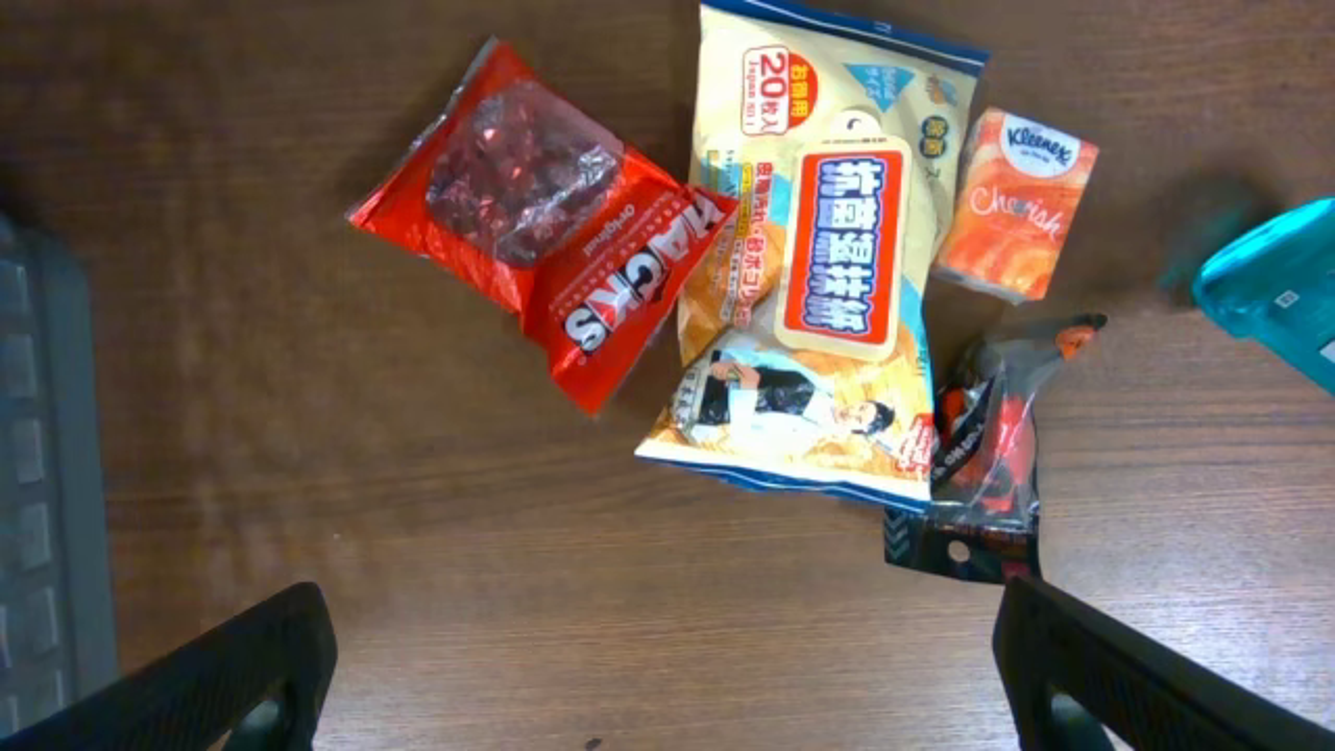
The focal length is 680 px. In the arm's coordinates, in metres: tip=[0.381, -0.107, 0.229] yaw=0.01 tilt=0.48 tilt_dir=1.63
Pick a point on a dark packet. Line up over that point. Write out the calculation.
Dark packet: at (971, 541)
Going straight down, the gripper lands at: (677, 467)
Offset right in the image ~ 0.139 m
Offset up in the image ~ -0.036 m
Image right, in the arm's axes = (cos(yaw), sin(yaw)) = (cos(0.01), sin(0.01)) = (1.000, 0.010)
Image up, in the arm's axes = (-sin(yaw), cos(yaw)) = (-0.010, 1.000)
Move = offset right * image right + offset up * image up = 0.139 * (1.000, 0.010) + (-0.036) * (-0.010, 1.000) = (0.139, -0.035) m
Target = tip + move = (0.381, -0.107) + (0.139, -0.035) = (0.520, -0.142) m
Length of the move = sqrt(0.139**2 + (-0.035)**2) = 0.143 m
Lined up before moving (within 0.02 m)? 0.143 >= 0.02, so no
